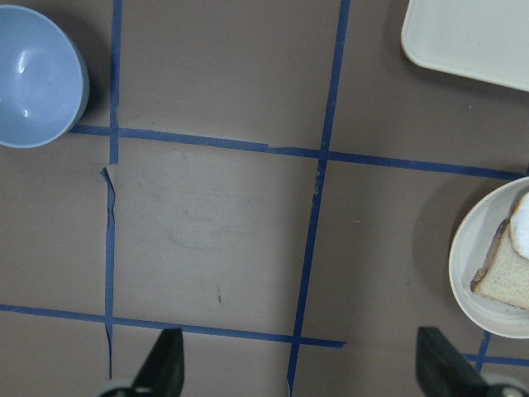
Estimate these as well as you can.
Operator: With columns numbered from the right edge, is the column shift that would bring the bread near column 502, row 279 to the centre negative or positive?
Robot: Positive.
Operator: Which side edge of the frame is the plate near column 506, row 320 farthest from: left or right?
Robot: Left.
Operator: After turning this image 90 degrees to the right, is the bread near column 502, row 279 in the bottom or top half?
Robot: Bottom.
